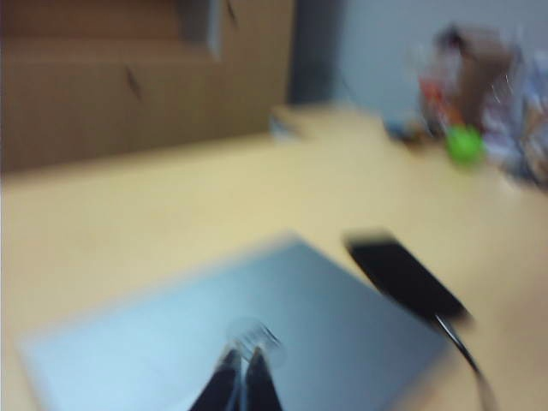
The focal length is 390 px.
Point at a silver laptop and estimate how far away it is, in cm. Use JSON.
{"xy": [343, 348], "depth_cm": 36.2}
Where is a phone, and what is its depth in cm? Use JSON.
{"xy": [396, 273], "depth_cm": 49.6}
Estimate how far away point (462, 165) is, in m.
0.945
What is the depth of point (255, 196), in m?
0.678
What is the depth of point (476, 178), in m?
0.882
